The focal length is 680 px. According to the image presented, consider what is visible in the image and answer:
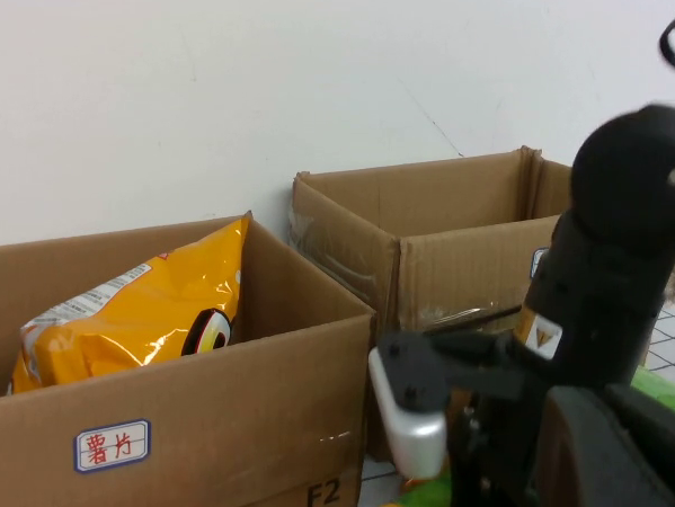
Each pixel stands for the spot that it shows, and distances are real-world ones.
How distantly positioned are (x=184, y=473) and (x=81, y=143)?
0.268 meters

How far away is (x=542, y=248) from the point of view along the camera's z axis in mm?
508

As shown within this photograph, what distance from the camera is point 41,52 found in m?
0.484

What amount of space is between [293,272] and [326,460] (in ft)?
0.468

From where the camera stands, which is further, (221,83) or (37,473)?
(221,83)

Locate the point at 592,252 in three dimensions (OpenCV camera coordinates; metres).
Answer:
(0.114, 0.000, 0.308)

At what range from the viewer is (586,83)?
0.736 m

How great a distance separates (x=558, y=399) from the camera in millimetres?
106

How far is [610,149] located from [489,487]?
0.170 m

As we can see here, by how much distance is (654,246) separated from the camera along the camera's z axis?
298 millimetres

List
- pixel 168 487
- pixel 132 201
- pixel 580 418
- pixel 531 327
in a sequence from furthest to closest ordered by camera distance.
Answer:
pixel 132 201
pixel 168 487
pixel 531 327
pixel 580 418

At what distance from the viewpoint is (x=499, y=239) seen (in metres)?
0.483

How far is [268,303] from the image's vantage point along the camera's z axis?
556 mm

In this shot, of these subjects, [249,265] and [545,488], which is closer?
[545,488]

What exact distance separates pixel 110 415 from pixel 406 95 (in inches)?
16.16

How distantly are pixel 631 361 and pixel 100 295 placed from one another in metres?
0.336

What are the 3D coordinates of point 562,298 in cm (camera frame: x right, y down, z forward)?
(10.4, 2.1, 31.8)

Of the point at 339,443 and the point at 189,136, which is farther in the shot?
the point at 189,136

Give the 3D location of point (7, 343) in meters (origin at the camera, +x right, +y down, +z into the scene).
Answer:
(-0.241, 0.066, 0.497)

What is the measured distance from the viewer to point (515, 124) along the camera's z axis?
71.0 cm

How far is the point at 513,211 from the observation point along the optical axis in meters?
0.710

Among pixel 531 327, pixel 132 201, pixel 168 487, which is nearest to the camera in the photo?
pixel 531 327

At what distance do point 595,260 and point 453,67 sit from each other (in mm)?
386
